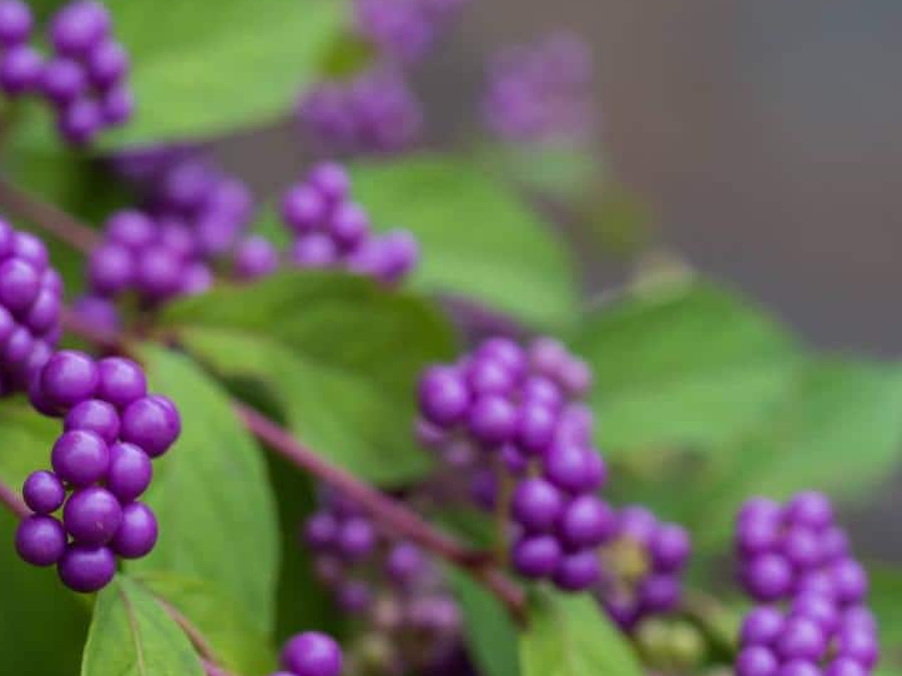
Looking at the dense berry bunch at (525, 450) and the spot at (97, 382), the one further back is the dense berry bunch at (525, 450).
Straight-line distance, the dense berry bunch at (525, 450) to the pointed green leaf at (211, 494): 3 cm.
Measured from the camera, the spot at (679, 419) is 25 cm away.
Checking the spot at (620, 670) against the spot at (594, 346), the farther from the camera turns out to be the spot at (594, 346).
